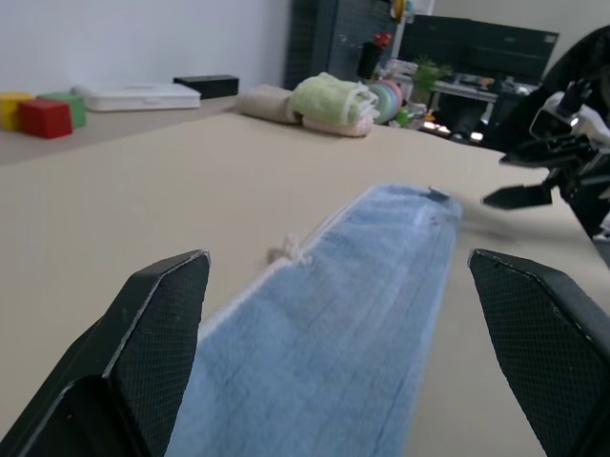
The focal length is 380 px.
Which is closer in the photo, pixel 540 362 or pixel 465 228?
pixel 540 362

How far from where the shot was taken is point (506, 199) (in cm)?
41.8

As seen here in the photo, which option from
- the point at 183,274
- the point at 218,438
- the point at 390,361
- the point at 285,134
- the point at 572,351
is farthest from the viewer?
the point at 285,134

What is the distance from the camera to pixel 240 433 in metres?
0.156

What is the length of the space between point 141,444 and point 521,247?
40.2 cm

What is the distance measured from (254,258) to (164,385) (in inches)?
8.14

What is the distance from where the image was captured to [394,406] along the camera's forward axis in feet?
0.599

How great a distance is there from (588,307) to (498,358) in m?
0.027

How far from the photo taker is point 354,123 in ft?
2.151

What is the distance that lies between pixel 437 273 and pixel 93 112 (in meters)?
0.573

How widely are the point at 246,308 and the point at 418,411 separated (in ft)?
0.358

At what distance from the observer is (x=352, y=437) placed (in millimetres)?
164

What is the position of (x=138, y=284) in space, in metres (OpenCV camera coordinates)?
(-0.033, 0.011, 0.074)

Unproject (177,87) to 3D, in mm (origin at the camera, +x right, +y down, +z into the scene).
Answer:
(-244, -279, 724)

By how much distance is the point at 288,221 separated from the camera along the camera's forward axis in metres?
0.343

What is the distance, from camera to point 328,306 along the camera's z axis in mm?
239

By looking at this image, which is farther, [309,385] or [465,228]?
[465,228]

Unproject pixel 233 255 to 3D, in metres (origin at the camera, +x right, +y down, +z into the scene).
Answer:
(-0.052, 0.019, 0.278)

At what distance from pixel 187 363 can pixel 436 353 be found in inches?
7.21

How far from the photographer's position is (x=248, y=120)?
68.8cm

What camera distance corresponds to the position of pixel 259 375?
0.184 metres

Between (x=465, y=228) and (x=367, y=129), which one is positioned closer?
(x=465, y=228)

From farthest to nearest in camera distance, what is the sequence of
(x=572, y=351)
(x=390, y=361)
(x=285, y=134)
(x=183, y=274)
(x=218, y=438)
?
(x=285, y=134)
(x=390, y=361)
(x=218, y=438)
(x=183, y=274)
(x=572, y=351)
